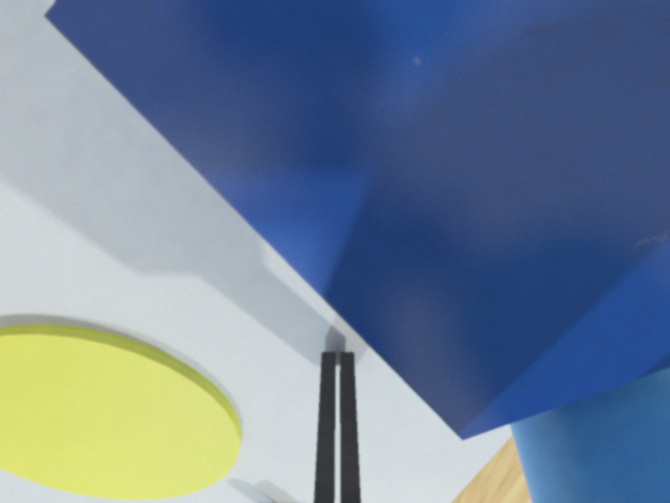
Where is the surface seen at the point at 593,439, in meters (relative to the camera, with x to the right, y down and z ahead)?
(0.050, 0.037, 0.070)

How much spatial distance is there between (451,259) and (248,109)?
0.107 feet

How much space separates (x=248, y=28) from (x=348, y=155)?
16mm

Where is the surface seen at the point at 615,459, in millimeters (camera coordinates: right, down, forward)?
(51, 38, 66)

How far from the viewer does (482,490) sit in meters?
0.16

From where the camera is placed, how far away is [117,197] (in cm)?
7.8

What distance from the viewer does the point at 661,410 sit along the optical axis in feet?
0.22

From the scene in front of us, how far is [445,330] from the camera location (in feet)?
0.19

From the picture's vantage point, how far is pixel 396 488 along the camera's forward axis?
0.501 feet

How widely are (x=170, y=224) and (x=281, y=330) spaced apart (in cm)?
4.1

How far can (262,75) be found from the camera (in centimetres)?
3.7

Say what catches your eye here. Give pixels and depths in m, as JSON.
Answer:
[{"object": "block", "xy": [432, 173], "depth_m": 0.043}, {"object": "coaster", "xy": [109, 416], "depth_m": 0.116}]

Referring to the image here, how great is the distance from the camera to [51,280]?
0.09 m

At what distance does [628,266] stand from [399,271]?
3.2cm

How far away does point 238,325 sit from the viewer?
0.10 meters
